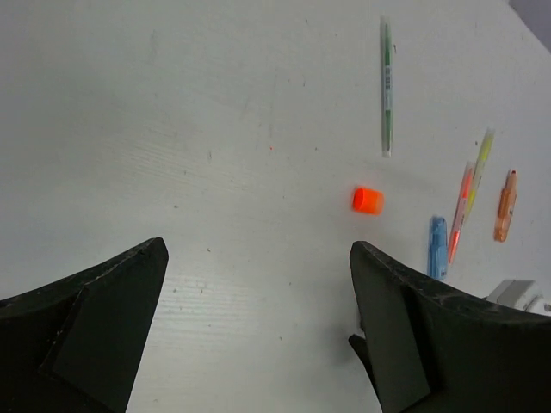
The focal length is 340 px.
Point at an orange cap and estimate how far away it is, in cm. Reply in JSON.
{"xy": [368, 201], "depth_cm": 36.7}
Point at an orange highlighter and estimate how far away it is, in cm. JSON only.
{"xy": [467, 176], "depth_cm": 47.6}
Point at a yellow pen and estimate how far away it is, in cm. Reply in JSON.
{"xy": [488, 138], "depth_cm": 50.2}
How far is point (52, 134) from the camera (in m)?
0.228
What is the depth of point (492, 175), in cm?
51.5
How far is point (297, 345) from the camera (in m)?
0.348
